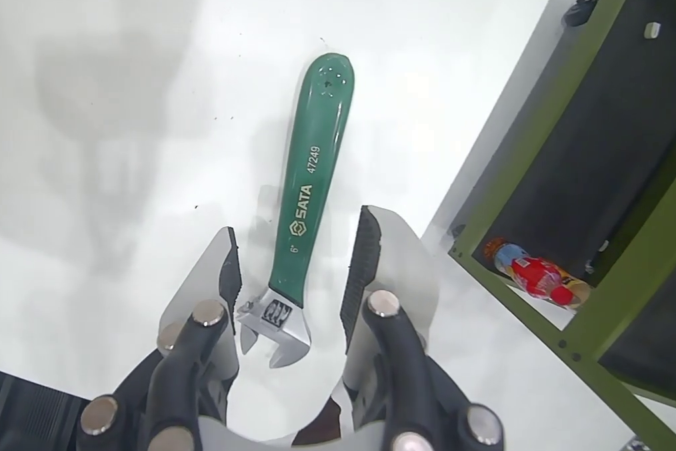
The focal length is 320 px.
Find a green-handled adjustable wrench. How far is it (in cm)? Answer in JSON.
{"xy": [312, 176], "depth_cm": 13.4}
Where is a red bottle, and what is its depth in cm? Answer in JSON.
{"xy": [536, 278], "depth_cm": 56.6}
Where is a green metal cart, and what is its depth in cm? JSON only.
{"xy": [617, 161], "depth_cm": 63.4}
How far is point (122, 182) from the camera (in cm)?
15.1
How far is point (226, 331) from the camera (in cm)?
8.3
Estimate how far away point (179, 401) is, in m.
0.064
